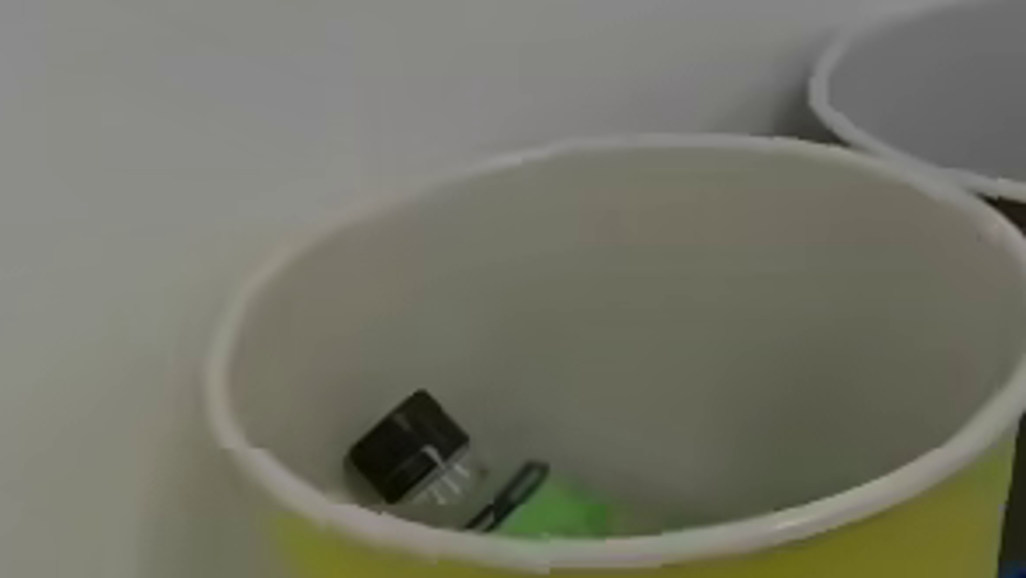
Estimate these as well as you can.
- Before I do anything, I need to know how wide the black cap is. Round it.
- About 3 centimeters, judging by the image.
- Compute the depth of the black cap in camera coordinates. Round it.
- It's 43 centimeters away.
